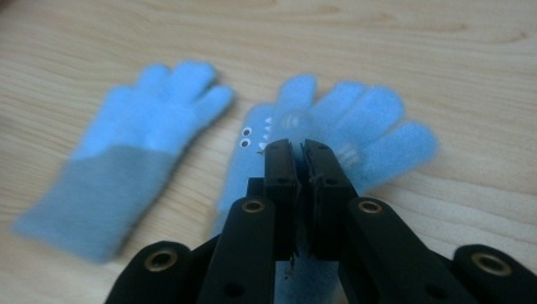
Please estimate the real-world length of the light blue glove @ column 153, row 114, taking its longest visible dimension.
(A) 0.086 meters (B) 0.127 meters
B
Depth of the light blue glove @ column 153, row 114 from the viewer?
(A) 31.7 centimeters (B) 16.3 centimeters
B
